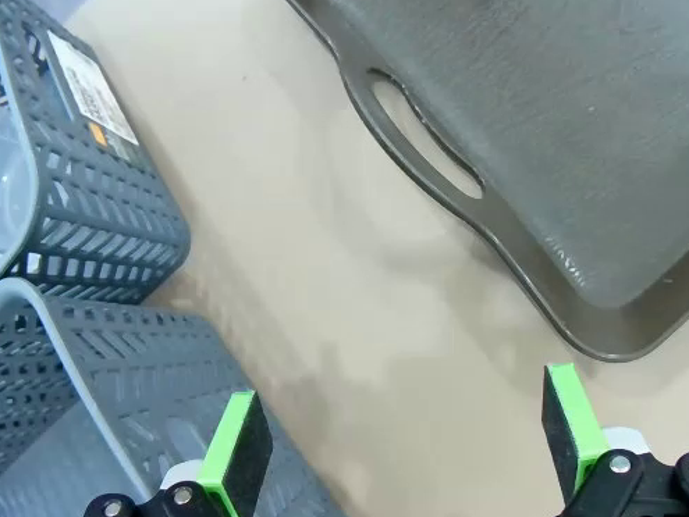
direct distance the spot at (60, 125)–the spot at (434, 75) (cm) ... 18
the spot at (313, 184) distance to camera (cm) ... 26
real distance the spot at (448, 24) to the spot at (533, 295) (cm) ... 15
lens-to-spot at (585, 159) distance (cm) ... 22
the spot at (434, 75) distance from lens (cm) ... 25
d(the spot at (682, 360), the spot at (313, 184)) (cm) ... 21
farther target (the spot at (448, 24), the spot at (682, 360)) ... spot at (448, 24)
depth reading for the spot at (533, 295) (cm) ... 20
